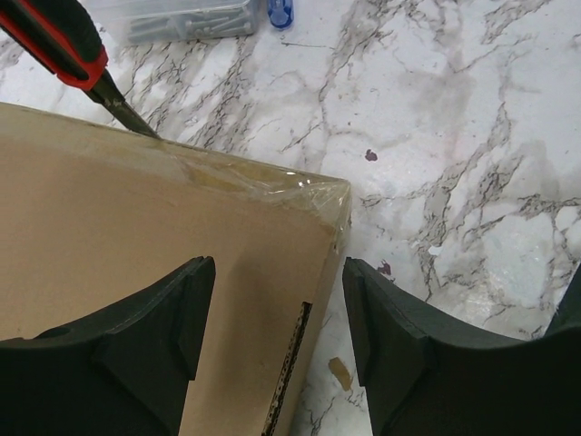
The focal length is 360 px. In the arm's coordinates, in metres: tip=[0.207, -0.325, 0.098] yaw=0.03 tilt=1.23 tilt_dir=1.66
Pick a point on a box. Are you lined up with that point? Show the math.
Box: at (112, 206)
Spot straight below the gripper: (280, 270)
Gap right in the picture ≈ -0.084 m
Gap up in the picture ≈ 0.035 m
Picture right, in the arm's axes = (cos(yaw), sin(yaw)) = (cos(0.03), sin(0.03)) = (1.000, 0.030)
Picture up, in the arm's axes = (-sin(yaw), cos(yaw)) = (-0.030, 1.000)
Move = gap right × picture right + gap up × picture up = -0.084 × (1.000, 0.030) + 0.035 × (-0.030, 1.000) = (-0.085, 0.032) m
Target = tip + move = (0.207, -0.325) + (-0.085, 0.032) = (0.122, -0.293) m
Distance to move = √((-0.085)² + 0.032²) = 0.091 m
Lined up (within 0.02 m)? 0.091 ≥ 0.02, so no
